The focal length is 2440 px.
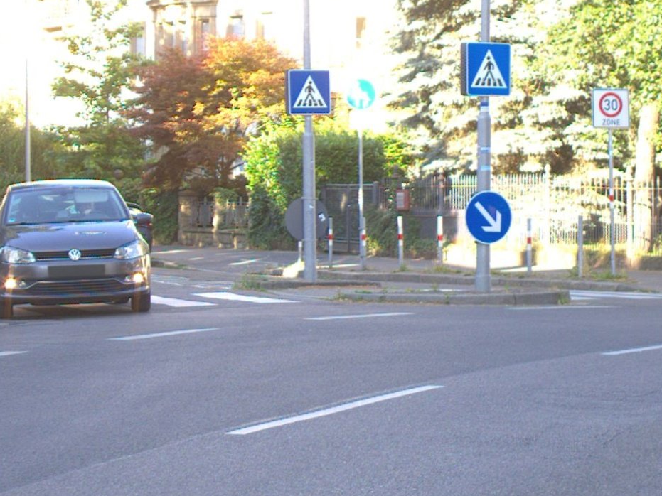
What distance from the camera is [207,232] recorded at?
208 feet

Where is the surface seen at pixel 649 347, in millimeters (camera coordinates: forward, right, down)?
(18873, 2443, 761)

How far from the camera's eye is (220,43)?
75.6 m

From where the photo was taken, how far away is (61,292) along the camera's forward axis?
25157mm

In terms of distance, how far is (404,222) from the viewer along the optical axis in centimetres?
5009

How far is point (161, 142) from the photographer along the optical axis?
73.2m

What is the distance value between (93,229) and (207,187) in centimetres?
3886

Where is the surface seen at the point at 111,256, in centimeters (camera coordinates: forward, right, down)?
(2525, -228, 9)

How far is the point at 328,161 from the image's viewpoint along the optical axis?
5428 centimetres

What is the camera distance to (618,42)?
131 ft

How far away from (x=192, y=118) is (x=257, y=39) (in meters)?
2.90

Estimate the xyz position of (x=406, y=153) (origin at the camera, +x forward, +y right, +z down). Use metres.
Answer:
(54.74, 1.69, -2.10)

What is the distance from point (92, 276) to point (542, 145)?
22.4m

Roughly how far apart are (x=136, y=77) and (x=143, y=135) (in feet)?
5.62

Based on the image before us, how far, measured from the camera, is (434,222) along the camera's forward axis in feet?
160

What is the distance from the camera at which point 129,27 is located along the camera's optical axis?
73.3m
